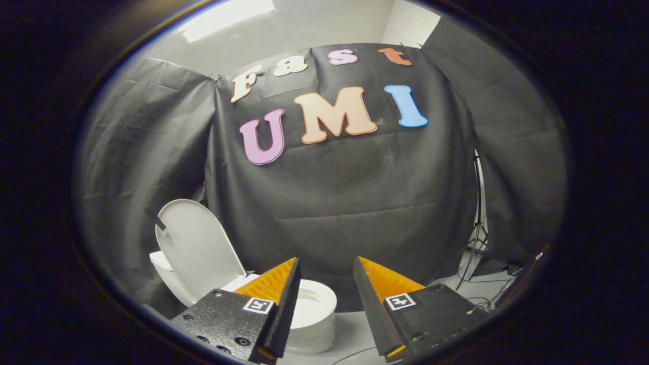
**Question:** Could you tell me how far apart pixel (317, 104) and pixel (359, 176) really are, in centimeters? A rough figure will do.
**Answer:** They're about 46 centimeters apart.

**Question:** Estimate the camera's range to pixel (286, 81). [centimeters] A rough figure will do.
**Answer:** Looks like 76 centimeters.

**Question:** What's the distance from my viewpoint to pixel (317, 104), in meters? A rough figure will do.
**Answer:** It's about 0.71 meters away.

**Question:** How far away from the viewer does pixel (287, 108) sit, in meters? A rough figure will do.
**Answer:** Its depth is about 0.75 meters.

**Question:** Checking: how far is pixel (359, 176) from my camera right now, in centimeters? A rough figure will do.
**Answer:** 67 centimeters or so.

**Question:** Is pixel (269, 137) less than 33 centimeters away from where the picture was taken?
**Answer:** no

